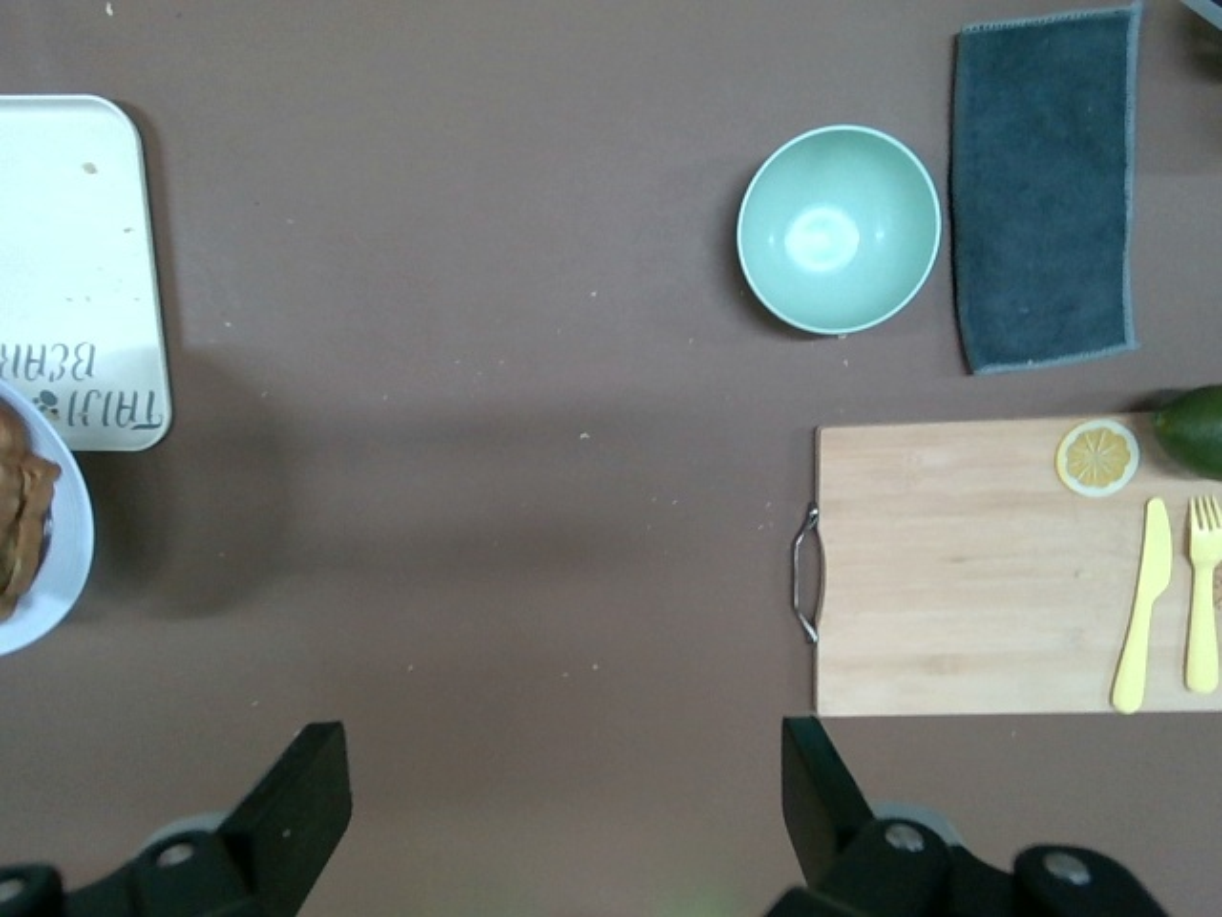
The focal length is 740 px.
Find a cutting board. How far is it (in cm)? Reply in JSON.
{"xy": [978, 581], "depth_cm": 57.4}
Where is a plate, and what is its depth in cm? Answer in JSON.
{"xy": [44, 606], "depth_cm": 46.7}
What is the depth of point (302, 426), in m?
0.589
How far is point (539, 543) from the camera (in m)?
0.596
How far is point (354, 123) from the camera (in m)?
0.543
